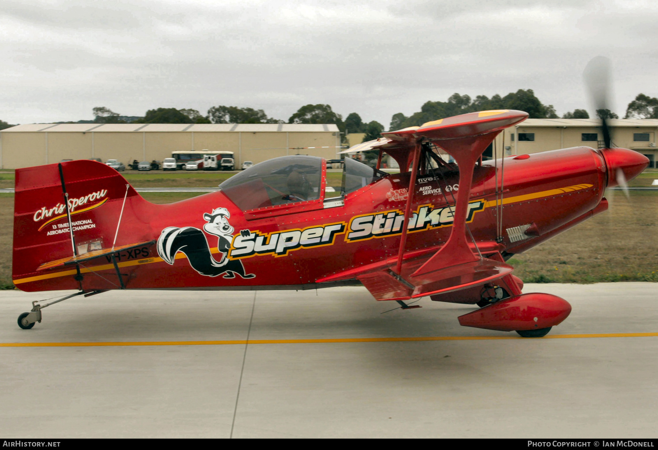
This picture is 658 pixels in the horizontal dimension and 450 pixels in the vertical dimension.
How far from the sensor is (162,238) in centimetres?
612

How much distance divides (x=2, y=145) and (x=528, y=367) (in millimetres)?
48391

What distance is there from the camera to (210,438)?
390 centimetres

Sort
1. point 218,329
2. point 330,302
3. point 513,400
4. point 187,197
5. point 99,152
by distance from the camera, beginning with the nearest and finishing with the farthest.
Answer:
point 513,400 < point 218,329 < point 330,302 < point 187,197 < point 99,152

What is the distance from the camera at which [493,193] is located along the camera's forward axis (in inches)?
249

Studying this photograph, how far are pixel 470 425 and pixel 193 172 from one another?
146 feet

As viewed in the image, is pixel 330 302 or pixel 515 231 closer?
pixel 515 231

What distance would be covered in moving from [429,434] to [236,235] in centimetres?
330

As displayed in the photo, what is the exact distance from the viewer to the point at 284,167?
6.29 meters

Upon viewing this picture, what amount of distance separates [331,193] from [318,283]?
1.20 metres

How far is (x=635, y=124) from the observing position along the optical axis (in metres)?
26.4

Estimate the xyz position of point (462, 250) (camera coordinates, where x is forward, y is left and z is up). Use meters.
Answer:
(5.83, -1.58, -0.31)

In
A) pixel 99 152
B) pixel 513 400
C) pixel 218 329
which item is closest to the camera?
pixel 513 400

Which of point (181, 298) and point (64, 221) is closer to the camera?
point (64, 221)

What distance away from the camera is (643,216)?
56.9 feet

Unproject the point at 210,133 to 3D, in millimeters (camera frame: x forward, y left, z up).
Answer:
(50531, 12236, 9432)

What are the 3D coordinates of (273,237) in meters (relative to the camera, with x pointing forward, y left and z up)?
(6.08, 0.69, -0.16)

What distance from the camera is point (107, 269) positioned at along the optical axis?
614 centimetres

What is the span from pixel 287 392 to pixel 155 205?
3.22m

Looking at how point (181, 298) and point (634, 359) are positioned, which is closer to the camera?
point (634, 359)

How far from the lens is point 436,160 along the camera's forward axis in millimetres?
6336

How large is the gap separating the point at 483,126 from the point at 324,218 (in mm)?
2167

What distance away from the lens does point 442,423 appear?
4125 millimetres
